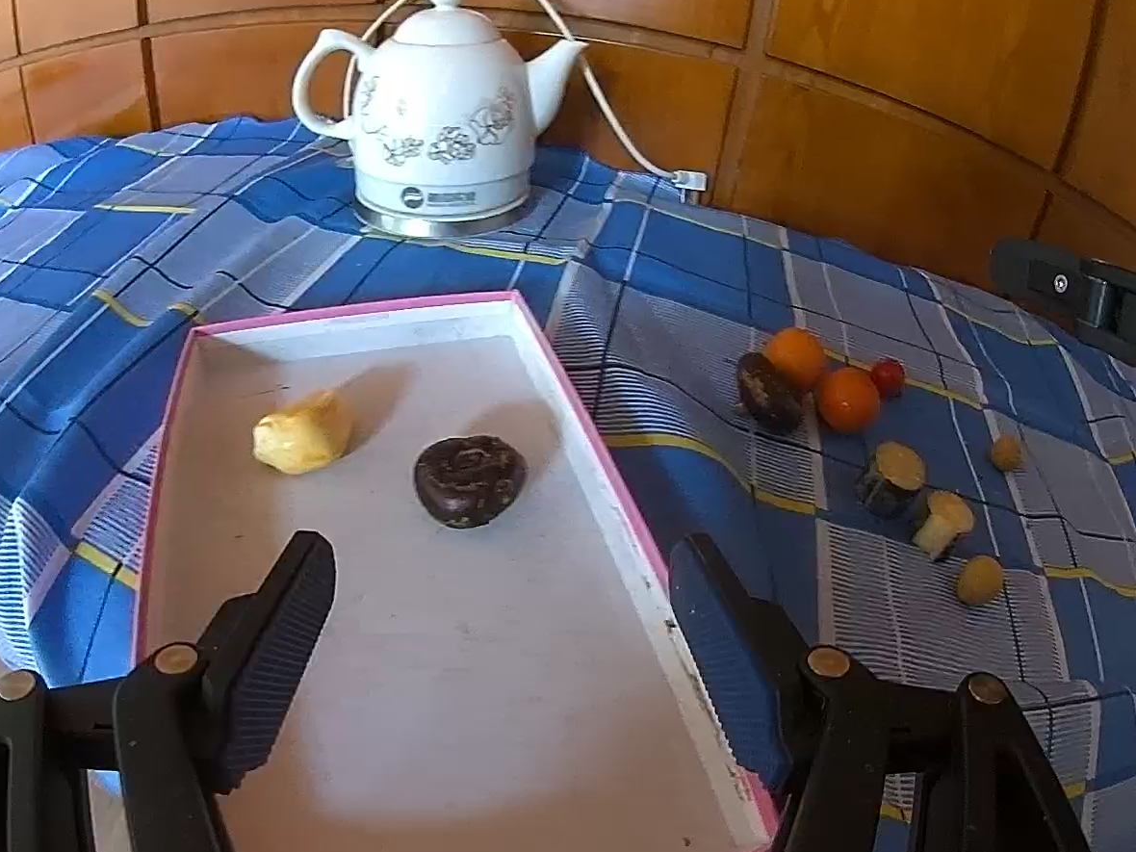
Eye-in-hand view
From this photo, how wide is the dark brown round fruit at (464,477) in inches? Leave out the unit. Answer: 2
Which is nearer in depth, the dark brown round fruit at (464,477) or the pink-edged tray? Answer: pink-edged tray
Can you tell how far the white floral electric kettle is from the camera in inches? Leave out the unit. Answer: 15
